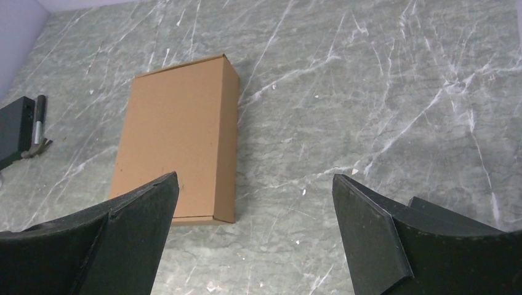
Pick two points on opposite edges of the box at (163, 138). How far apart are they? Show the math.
Real size: about 19.2 cm
Endpoints: (121, 137), (236, 141)
Apparent size = sqrt((236 - 121)^2 + (141 - 137)^2) = 115 px
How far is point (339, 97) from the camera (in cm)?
41.3
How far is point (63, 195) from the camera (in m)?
0.52
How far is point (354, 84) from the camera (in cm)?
41.2
